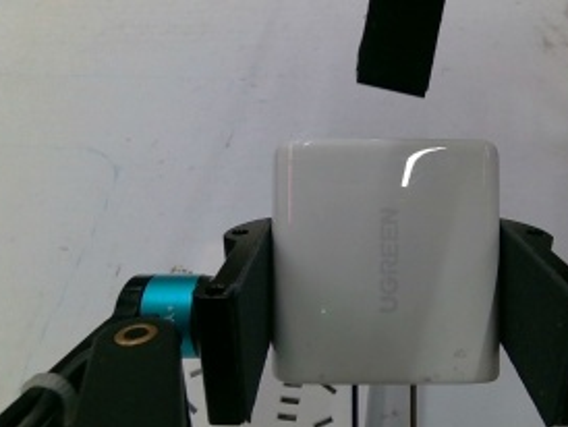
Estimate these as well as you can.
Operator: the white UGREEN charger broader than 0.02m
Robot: Yes.
